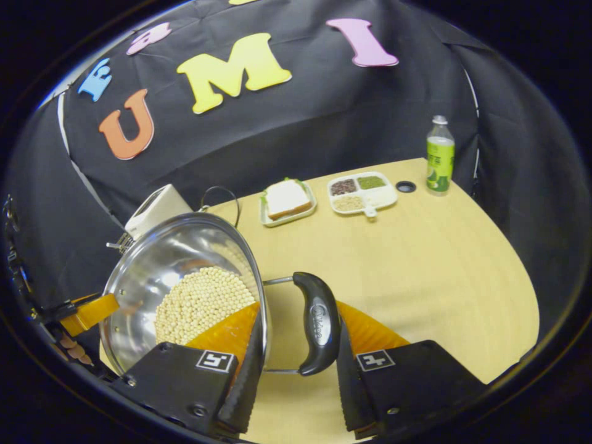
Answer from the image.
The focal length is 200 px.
Tell me the distance between the spot at (459, 212) and the plate at (278, 221).
1) 0.62 m
2) 0.44 m
Answer:
2
Work out how far the green-labelled bottle at (439, 157) is from the camera's viewpoint.
1) 0.21 m
2) 0.32 m
3) 0.49 m
4) 0.14 m
Answer:
2
Check: the plate at (278, 221) nearer than 0.2 m to camera?
1) No
2) Yes
Answer:
1
How far does the camera sit from the spot at (298, 304)?
1) 0.17 m
2) 0.31 m
Answer:
2
Depth-wise, which is further back, the spot at (459, 212) or the spot at (320, 118)?
1) the spot at (459, 212)
2) the spot at (320, 118)
Answer:
2
The spot at (176, 233) closer than the spot at (189, 148)?
1) Yes
2) No
Answer:
1
How far from the camera would you say the spot at (400, 269) is?
1) 0.15 m
2) 0.08 m
3) 0.30 m
4) 0.59 m
Answer:
3
